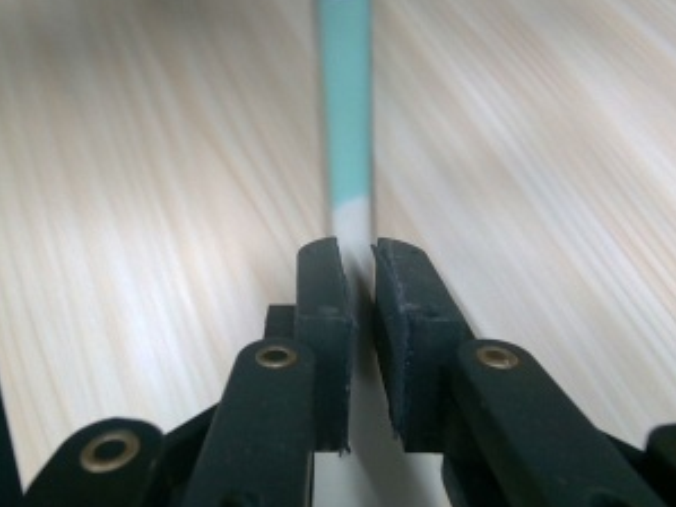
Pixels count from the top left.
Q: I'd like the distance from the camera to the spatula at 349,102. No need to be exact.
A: Estimated at 13 cm.
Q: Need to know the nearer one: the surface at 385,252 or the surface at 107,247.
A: The surface at 385,252, it seems.
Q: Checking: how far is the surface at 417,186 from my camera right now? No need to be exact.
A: That's 12 cm.
